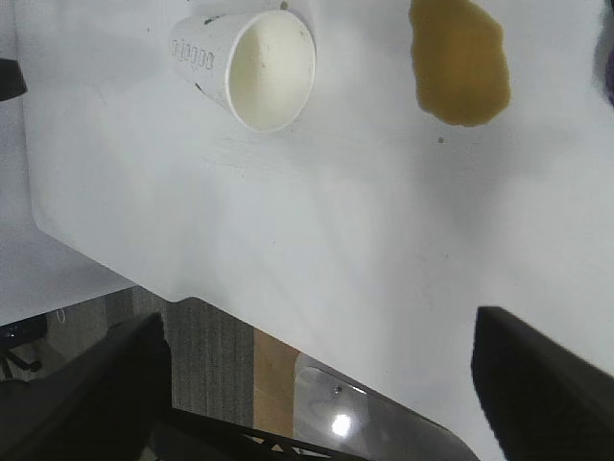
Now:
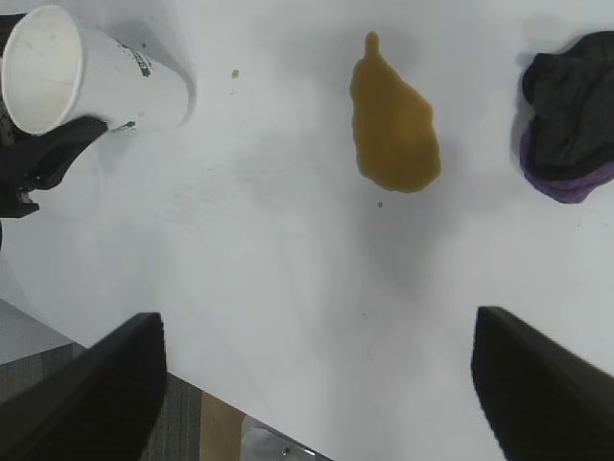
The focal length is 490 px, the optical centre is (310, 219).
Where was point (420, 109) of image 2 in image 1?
[488, 31]
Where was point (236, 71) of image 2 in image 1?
[285, 3]
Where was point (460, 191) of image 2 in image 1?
[531, 122]
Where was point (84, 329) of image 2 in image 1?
[144, 272]
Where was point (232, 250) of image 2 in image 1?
[284, 192]
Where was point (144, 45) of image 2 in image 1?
out of view
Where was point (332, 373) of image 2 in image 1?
[388, 314]
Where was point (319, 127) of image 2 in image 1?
[375, 58]
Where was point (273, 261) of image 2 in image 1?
[326, 203]
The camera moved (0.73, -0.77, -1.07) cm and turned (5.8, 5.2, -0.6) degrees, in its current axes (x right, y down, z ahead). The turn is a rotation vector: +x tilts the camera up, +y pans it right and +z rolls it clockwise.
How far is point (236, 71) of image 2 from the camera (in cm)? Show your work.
Match in image 1: (285, 3)
Lens distortion: small
With the camera's turn undone = (285, 3) rotated by (-5.8, -5.2, 0.6) degrees = (244, 58)
Parallax in y = 58 - 71 = -13 px
Pixels from centre = 58 - 219 = -161 px
Depth = (focal length · move down - pixels from centre · move ahead) / parallax = (490 · (-0.77) - (-161) · (-1.07)) / (-13) = (-377.3 - 172.27) / (-13) = -549.57 / (-13) = 42.3 cm
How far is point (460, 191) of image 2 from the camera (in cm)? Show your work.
Match in image 1: (531, 122)
Lens distortion: small
With the camera's turn undone = (531, 122) rotated by (-5.8, -5.2, 0.6) degrees = (477, 177)
Parallax in x = 477 - 460 = 17 px
Pixels from centre = 477 - 310 = 167 px
Depth = (focal length · move right - pixels from centre · move ahead) / parallax = (490 · 0.73 - 167 · (-1.07)) / 17 = (357.7 - (-178.69)) / 17 = 536.39 / 17 = 31.6 cm
